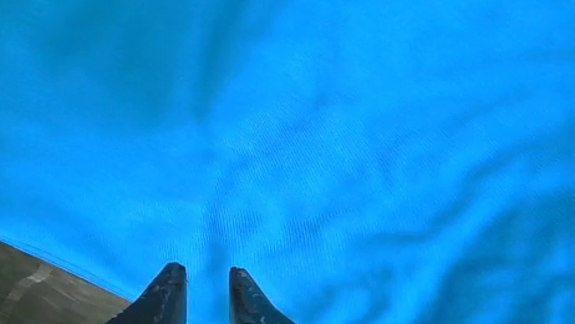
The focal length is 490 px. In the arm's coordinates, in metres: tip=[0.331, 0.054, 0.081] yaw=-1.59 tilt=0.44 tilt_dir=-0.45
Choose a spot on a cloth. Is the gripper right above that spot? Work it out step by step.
Cloth: at (345, 105)
Spot straight below the gripper: (179, 184)
Gap right in the picture ~ 0.071 m
Gap up in the picture ~ 0.033 m
Picture right, in the arm's axes = (cos(yaw), sin(yaw)) = (cos(-1.59), sin(-1.59)) = (-0.019, -1.000)
Picture up, in the arm's axes = (-sin(yaw), cos(yaw)) = (1.000, -0.019)
Move = gap right * picture right + gap up * picture up = 0.071 * (-0.019, -1.000) + 0.033 * (1.000, -0.019) = (0.032, -0.072) m
New position = tip + move = (0.331, 0.054) + (0.032, -0.072) = (0.363, -0.018) m
Length of the move = sqrt(0.032**2 + (-0.072)**2) = 0.079 m
Lined up (within 0.02 m)? 0.079 >= 0.02, so no
